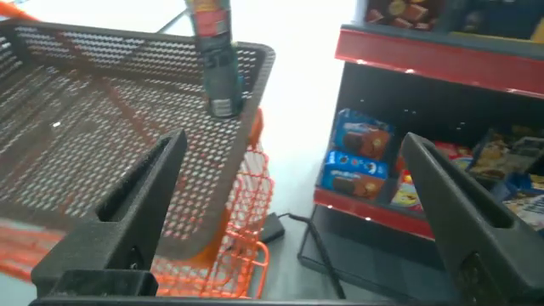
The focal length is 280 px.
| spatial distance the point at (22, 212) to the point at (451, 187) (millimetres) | 440 |
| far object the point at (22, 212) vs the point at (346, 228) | point at (346, 228) |
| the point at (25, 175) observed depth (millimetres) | 378 |
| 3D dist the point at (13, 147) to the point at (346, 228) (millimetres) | 889 |
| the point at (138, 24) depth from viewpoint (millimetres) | 1699 |
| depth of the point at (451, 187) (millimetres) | 93 |
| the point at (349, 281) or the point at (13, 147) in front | point at (13, 147) |
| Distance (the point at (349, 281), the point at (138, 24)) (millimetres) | 1791 |
